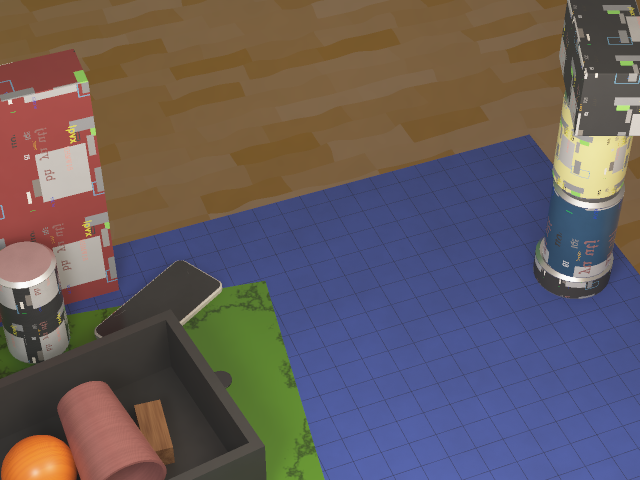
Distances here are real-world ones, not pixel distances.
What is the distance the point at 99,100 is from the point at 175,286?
159.6 cm

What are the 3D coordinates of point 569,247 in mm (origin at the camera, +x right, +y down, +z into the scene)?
(263, 8, 1466)

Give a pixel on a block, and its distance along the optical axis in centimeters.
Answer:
(155, 429), 136.0 centimeters

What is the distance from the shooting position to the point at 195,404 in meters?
1.414

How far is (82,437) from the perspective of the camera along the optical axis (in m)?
1.286

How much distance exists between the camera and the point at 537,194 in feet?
5.400

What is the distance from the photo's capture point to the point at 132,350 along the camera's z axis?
55.22 inches

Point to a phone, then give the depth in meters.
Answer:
(163, 295), 1.516 meters

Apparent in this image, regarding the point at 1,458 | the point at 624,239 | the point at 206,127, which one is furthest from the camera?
the point at 206,127

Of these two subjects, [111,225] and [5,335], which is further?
[111,225]

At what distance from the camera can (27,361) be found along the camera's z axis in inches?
57.09

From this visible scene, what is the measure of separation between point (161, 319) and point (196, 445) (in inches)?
5.16

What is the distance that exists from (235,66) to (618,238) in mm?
957

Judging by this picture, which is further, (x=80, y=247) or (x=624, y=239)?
(x=624, y=239)

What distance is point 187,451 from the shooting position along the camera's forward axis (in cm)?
137.1

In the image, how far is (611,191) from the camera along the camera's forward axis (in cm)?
141.9

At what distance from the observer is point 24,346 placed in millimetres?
1434

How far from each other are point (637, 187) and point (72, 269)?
164.1 centimetres

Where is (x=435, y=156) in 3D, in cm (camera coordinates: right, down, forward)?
(24.2, -17.5, 291.1)
